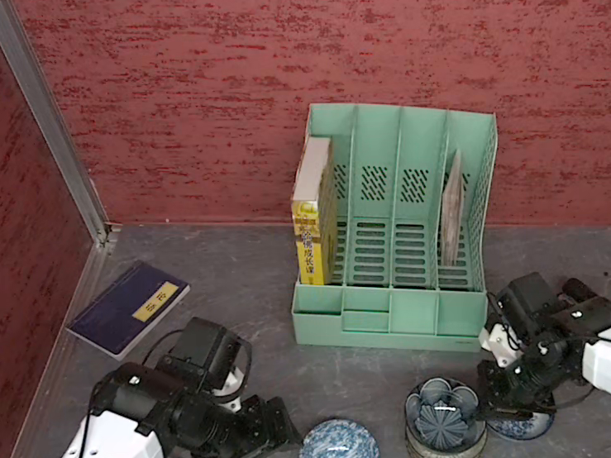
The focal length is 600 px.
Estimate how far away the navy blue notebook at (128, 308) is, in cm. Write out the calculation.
Edges: (89, 346), (166, 269)
Real span: about 20.0 cm
Span in pixels = sqrt((166 - 89)^2 + (346 - 269)^2) = 109 px
Distance from the camera = focal length * real span / span in pixels = 600 * 20.0 / 109 = 110.1 cm
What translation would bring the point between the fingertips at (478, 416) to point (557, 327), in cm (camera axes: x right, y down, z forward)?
3.9, -14.1, -22.0
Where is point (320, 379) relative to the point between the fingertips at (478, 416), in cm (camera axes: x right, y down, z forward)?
-23.3, -2.4, 16.8
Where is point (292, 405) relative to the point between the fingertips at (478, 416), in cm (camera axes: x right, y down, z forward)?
-27.7, 1.2, 13.2
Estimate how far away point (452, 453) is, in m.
0.816
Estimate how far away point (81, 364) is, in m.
1.031
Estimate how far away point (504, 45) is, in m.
0.961
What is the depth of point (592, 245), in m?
1.218
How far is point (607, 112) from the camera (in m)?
1.062
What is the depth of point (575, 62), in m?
0.987
